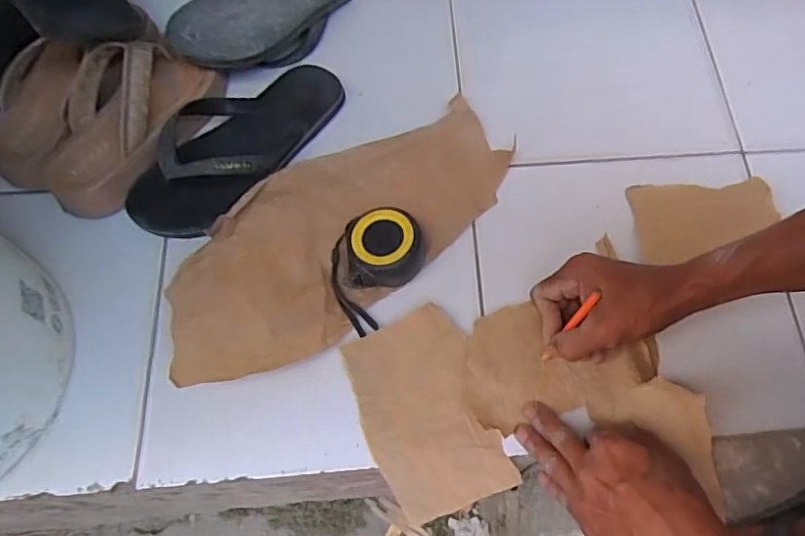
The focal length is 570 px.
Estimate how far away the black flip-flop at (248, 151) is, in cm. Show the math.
Endpoints: (137, 226), (320, 67)
Actual size ≈ 24.2 cm
Apparent size = √((320 − 137)² + (226 − 67)²) = 242 px
Depth = focal length × actual size / apparent size = 570 × 24.2 / 242 = 57.0 cm
